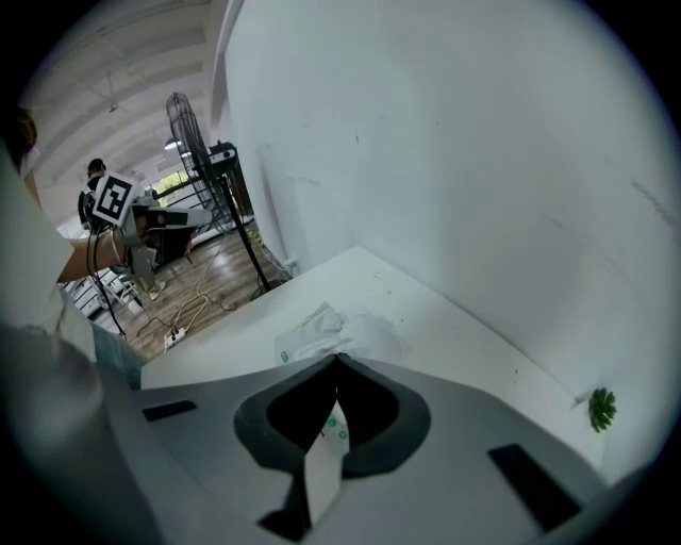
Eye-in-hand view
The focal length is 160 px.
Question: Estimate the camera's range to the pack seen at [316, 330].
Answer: 20.6 centimeters

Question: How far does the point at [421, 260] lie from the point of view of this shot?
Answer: 28.9 centimeters

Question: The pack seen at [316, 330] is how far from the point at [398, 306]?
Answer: 15.2 centimeters

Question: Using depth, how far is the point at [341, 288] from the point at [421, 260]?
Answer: 16.6 centimeters

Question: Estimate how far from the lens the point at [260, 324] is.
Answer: 25.6 centimeters

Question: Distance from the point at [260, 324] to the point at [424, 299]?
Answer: 29.9 centimeters

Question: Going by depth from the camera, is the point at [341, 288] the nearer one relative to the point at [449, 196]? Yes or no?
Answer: no

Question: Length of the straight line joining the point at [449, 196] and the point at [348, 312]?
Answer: 24.5 centimeters

